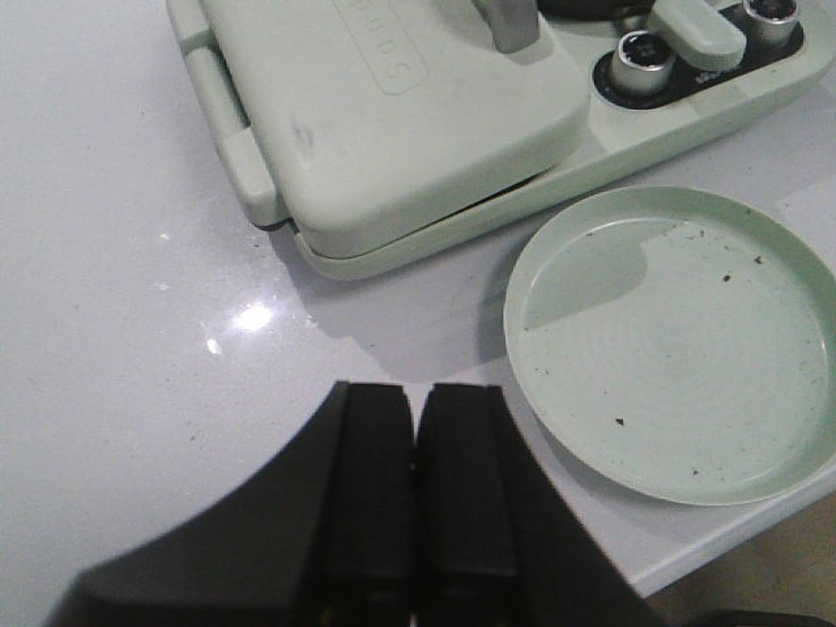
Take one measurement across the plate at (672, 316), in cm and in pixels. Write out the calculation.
Real size ≈ 18.1 cm
Opposite edges: (670, 188), (670, 499)
Apparent size = 499 − 188 = 311 px
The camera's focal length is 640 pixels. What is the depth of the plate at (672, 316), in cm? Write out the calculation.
Depth = focal length × real size ÷ apparent size = 640 × 18.1 ÷ 311 = 37.2 cm
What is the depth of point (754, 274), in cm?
37.5
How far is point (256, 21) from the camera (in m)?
0.363
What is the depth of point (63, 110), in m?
0.480
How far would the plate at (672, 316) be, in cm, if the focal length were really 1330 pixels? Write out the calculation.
Depth = focal length × real size ÷ apparent size = 1330 × 18.1 ÷ 311 = 77.4 cm
